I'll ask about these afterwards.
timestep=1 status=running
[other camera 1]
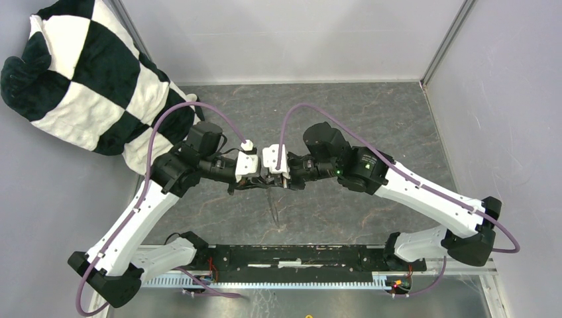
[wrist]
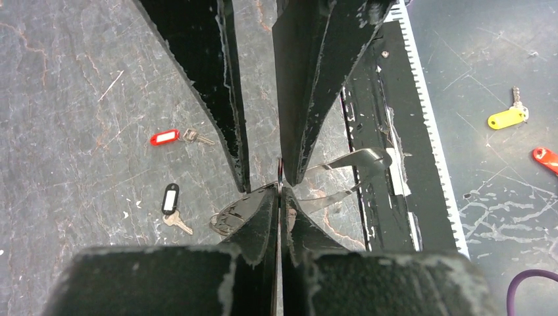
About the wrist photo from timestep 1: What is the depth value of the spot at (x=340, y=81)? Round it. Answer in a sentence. The spot at (x=340, y=81) is at a depth of 9cm.
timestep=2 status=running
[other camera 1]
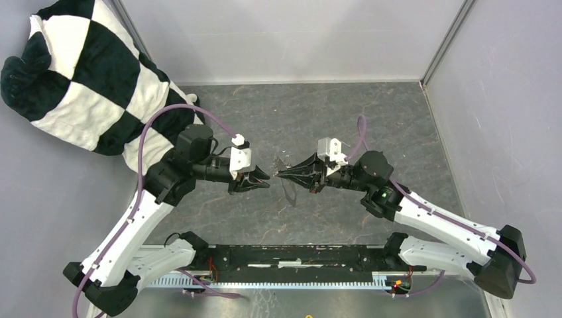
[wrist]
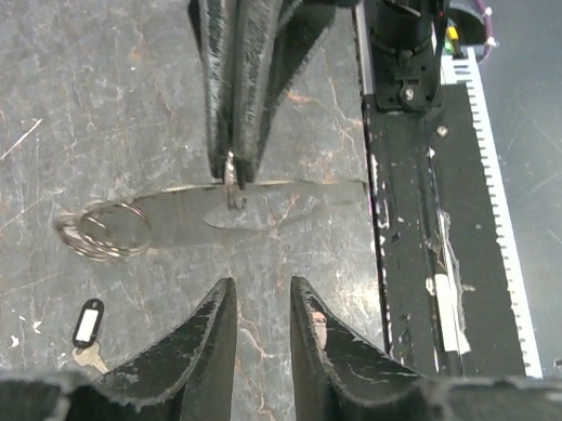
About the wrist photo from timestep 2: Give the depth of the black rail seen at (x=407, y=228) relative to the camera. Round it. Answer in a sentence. The photo places the black rail seen at (x=407, y=228) at a depth of 46cm.
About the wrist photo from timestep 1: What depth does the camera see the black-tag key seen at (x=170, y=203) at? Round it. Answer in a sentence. From where the picture was taken, the black-tag key seen at (x=170, y=203) is about 42cm away.
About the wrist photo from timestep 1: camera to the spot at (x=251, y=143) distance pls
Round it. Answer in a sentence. The distance from the camera to the spot at (x=251, y=143) comes out to 44cm.
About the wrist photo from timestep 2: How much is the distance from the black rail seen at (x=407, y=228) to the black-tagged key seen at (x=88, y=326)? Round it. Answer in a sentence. The 3D distance between the black rail seen at (x=407, y=228) and the black-tagged key seen at (x=88, y=326) comes to 32cm.
